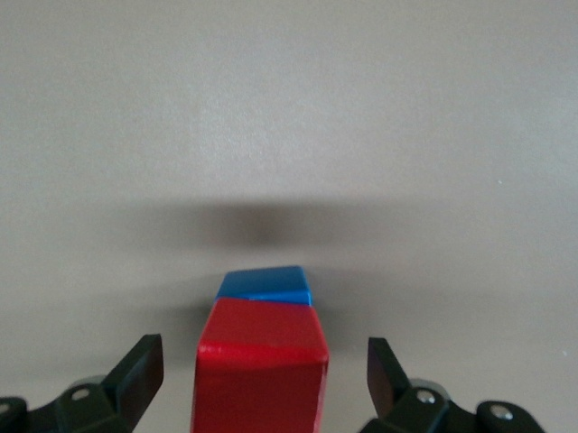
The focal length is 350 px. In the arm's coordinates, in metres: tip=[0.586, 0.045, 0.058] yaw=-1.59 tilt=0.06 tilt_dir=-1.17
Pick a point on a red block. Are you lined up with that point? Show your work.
Red block: pixel (262, 352)
Spot straight below the gripper: (268, 345)
Offset right in the picture: about -0.002 m
Offset up in the picture: about 0.013 m
Picture right, in the arm's axes = (cos(yaw), sin(yaw)) = (cos(-1.59), sin(-1.59)) = (-0.019, -1.000)
Picture up, in the arm's axes = (-sin(yaw), cos(yaw)) = (1.000, -0.019)
Move = offset right * picture right + offset up * picture up = -0.002 * (-0.019, -1.000) + 0.013 * (1.000, -0.019) = (0.013, 0.002) m
Target = tip + move = (0.586, 0.045) + (0.013, 0.002) = (0.599, 0.047) m
Distance to move = sqrt(0.013^2 + 0.002^2) = 0.013 m
Lined up (within 0.02 m)? 0.013 < 0.02, so yes
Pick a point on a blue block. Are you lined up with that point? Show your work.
Blue block: pixel (275, 284)
Spot straight below the gripper: (268, 345)
Offset right in the picture: about 0.005 m
Offset up in the picture: about 0.020 m
Picture right, in the arm's axes = (cos(yaw), sin(yaw)) = (cos(-1.59), sin(-1.59)) = (-0.019, -1.000)
Picture up, in the arm's axes = (-sin(yaw), cos(yaw)) = (1.000, -0.019)
Move = offset right * picture right + offset up * picture up = 0.005 * (-0.019, -1.000) + 0.020 * (1.000, -0.019) = (0.020, -0.005) m
Target = tip + move = (0.586, 0.045) + (0.020, -0.005) = (0.606, 0.040) m
Distance to move = sqrt(0.020^2 + (-0.005)^2) = 0.021 m
Lined up (within 0.02 m)? 0.021 >= 0.02, so no
